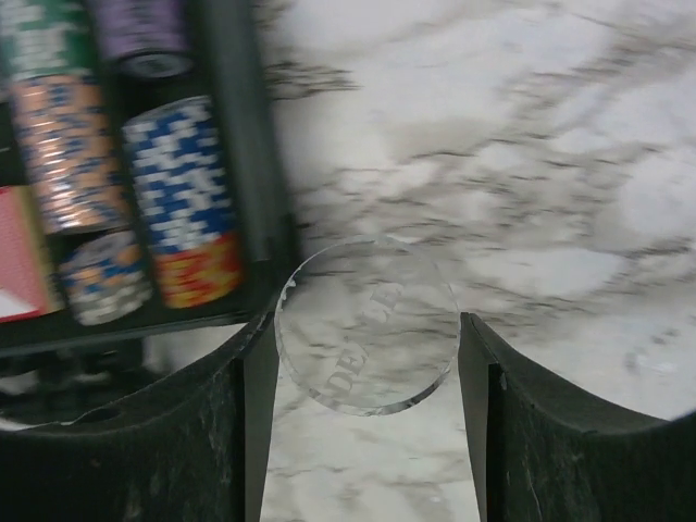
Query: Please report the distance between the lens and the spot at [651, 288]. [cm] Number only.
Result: 21.9
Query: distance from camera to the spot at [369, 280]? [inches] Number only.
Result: 10.2
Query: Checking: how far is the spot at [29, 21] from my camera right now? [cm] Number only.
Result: 21.7
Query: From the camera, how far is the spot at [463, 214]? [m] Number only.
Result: 0.240
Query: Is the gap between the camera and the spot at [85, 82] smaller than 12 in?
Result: Yes
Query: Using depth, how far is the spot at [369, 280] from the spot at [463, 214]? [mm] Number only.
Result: 62
